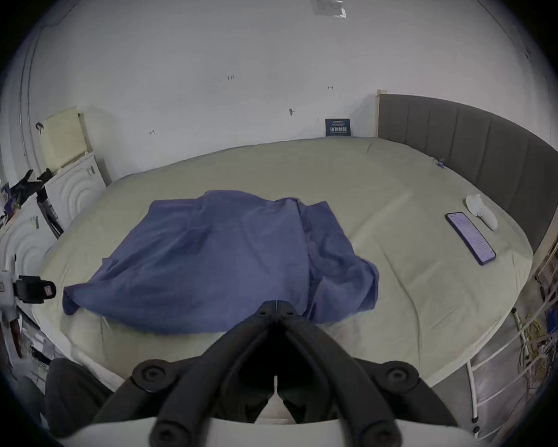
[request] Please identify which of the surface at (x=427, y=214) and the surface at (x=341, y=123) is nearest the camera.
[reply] The surface at (x=427, y=214)
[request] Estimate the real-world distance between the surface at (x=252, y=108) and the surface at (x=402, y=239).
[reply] 107.3 cm
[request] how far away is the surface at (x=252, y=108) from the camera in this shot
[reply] 94.4 cm
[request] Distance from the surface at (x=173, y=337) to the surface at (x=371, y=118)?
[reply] 142.1 cm
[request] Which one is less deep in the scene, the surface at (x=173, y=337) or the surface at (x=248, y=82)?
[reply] The surface at (x=173, y=337)
